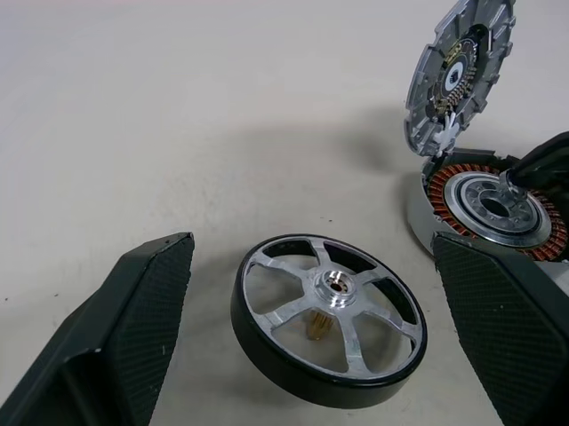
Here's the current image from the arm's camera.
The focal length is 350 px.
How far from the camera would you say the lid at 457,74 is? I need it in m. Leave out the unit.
0.188

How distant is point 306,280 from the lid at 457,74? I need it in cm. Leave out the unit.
14.0

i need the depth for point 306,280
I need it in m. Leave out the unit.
0.149

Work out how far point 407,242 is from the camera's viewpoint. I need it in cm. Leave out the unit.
20.3

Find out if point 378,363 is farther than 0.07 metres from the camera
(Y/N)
Y

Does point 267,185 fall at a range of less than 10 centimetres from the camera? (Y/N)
N

